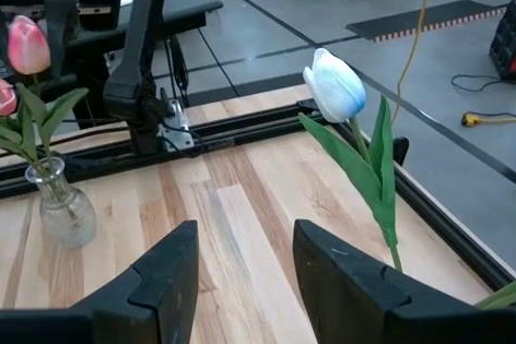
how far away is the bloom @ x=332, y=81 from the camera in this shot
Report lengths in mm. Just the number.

220

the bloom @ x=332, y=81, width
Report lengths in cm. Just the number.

2.9

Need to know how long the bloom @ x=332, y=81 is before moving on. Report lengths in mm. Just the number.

49

